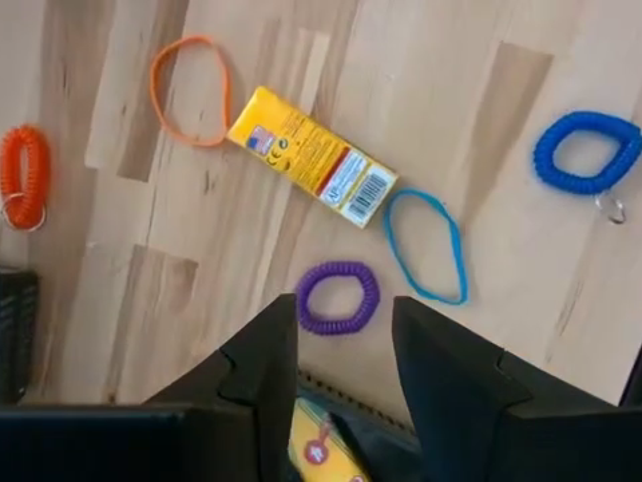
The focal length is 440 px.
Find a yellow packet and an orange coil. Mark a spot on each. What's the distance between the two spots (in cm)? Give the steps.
Yellow packet: at (301, 149), depth ≈ 24.6 cm
Orange coil: at (24, 198), depth ≈ 27.0 cm
Offset in the image plane ≈ 17.6 cm
Depth offset = 27.0 - 24.6 = 2.4 cm
Distance = √(offset in the image plane² + depth offset²) = √(17.6² + 2.4²) = 17.8 cm
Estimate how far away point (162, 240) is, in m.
0.275
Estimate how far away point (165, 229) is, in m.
0.274
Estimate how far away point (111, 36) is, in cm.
26.3
